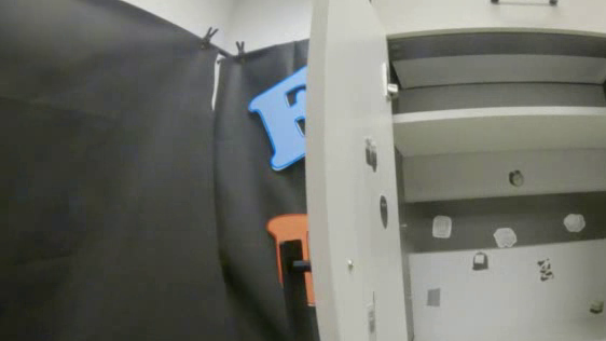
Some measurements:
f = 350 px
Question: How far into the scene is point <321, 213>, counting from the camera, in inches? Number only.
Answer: 8.0

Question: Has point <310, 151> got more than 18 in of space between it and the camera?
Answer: no

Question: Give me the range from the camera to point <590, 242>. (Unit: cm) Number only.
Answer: 50.6

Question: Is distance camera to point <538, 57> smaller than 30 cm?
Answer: no

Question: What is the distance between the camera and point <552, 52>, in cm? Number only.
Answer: 45.1

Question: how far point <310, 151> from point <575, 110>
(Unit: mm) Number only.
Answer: 415

